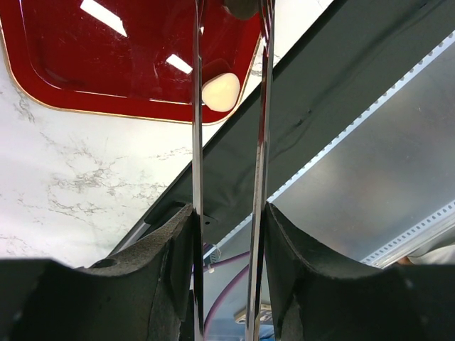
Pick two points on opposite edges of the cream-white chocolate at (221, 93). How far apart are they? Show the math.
Physical size ≈ 3.1 cm
Edge pixels: (221, 74), (221, 111)
Size in pixels = 111 - 74 = 37 px
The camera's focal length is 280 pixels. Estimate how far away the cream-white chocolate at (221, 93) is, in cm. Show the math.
Depth = focal length * physical size / size in pixels = 280 * 3.1 / 37 = 23.5 cm
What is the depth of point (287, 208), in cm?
39.7
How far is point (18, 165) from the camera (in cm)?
25.3
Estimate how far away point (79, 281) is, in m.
0.04
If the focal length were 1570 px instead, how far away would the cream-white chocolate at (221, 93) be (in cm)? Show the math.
Depth = focal length * physical size / size in pixels = 1570 * 3.1 / 37 = 131.5 cm
